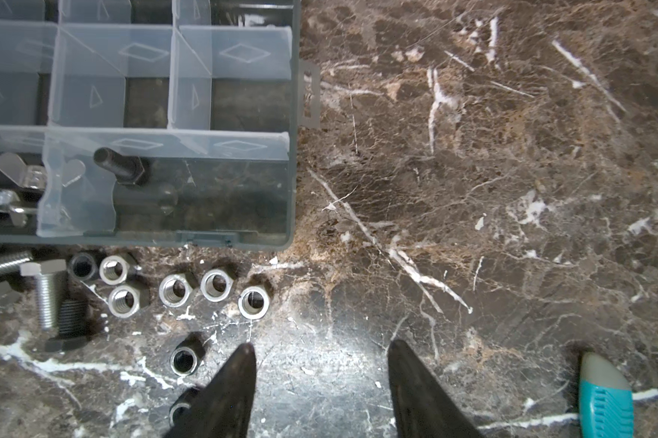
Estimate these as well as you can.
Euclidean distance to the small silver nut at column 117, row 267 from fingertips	199 mm
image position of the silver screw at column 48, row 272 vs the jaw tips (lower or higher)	higher
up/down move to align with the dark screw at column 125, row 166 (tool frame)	up: 32 mm
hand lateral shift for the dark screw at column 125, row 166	left: 144 mm
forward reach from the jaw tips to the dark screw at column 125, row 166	121 mm
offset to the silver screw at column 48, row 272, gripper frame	left: 199 mm / down: 32 mm / forward: 86 mm
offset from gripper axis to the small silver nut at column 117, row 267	left: 164 mm / down: 42 mm
